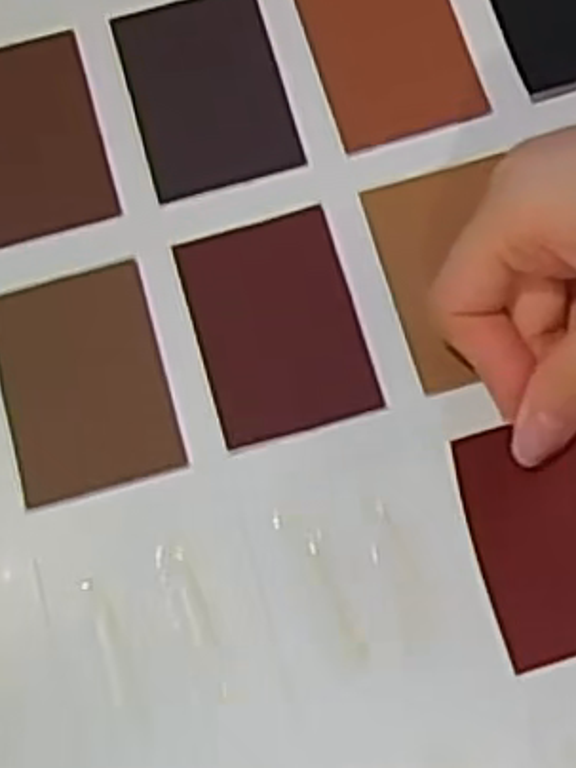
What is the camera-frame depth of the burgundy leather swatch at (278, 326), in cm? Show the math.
Edge pixels: (247, 226), (307, 430)
Physical size across the line of sight ≈ 6.3 cm
Size in the image = sqrt((307 - 247)^2 + (430 - 226)^2) = 213 px
Focal length ≈ 1120 px
Depth = focal length * physical size / size in the image = 1120 * 6.3 / 213 = 33.1 cm
